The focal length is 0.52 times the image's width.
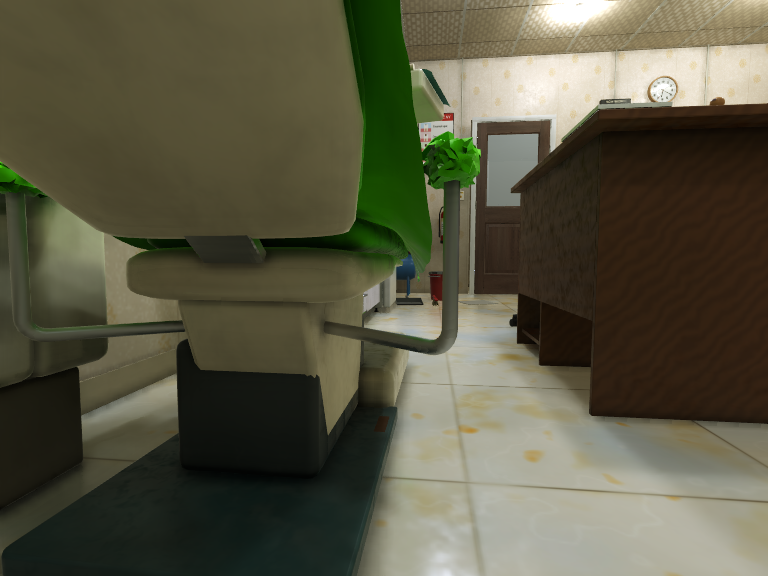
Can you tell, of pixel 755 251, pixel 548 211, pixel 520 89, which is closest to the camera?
pixel 755 251

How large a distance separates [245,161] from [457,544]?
1.931 feet

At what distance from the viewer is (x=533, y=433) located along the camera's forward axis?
38.26 inches

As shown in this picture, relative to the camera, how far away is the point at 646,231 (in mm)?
1035

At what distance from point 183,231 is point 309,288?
189 mm

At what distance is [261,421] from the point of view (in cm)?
69.7

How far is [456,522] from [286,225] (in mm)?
521

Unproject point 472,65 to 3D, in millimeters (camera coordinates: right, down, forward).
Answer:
(1036, -2604, 4787)

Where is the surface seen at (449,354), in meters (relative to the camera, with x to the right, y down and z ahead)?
(0.285, 0.289, 1.780)

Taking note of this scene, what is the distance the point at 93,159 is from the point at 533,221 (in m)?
1.586

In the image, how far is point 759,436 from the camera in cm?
96.0

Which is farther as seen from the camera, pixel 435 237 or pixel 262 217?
pixel 435 237

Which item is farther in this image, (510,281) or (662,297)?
(510,281)

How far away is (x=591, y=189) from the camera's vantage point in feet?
3.600

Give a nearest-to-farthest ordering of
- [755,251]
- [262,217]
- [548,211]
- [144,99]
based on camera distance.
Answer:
[144,99] → [262,217] → [755,251] → [548,211]

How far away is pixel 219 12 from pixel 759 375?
135.6cm

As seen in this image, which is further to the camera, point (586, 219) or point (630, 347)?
point (586, 219)

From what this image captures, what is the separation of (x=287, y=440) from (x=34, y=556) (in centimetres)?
33.9

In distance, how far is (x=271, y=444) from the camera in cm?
69.7

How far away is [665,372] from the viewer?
105.3cm

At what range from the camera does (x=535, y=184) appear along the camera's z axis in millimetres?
1693

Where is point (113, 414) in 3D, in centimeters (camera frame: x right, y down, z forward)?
(-71.5, 33.4, 108.1)

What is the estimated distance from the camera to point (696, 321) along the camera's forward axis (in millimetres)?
1036
